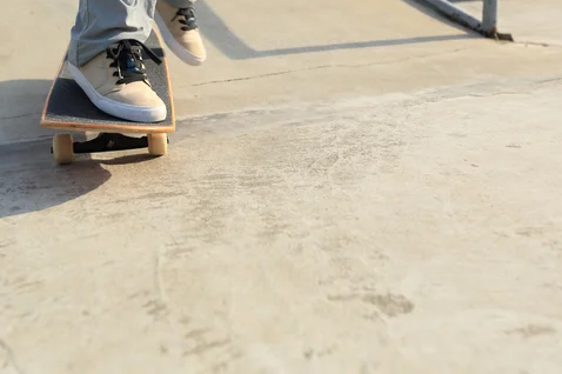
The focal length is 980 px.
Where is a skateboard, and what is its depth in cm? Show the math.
Position in the image: (101, 122)
Opposite edges: (42, 126), (172, 100)
Apparent span = √((172 − 42)² + (126 − 100)²) = 133 px
Actual span ≈ 21.9 cm
Depth = focal length × actual span / apparent span = 980 × 21.9 / 133 = 161.4 cm
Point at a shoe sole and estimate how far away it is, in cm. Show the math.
Position in the image: (116, 105)
Opposite edges: (68, 71), (161, 120)
Apparent span = √((161 − 68)² + (120 − 71)²) = 105 px
Actual span ≈ 17.0 cm
Depth = focal length × actual span / apparent span = 980 × 17.0 / 105 = 158.7 cm
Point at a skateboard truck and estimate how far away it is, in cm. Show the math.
Position in the image: (106, 145)
Opposite edges: (51, 148), (168, 141)
Apparent span = √((168 − 51)² + (148 − 141)²) = 117 px
Actual span ≈ 19.7 cm
Depth = focal length × actual span / apparent span = 980 × 19.7 / 117 = 165.0 cm
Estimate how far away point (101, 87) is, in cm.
161.8
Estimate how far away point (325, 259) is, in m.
1.25
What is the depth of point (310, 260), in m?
1.25
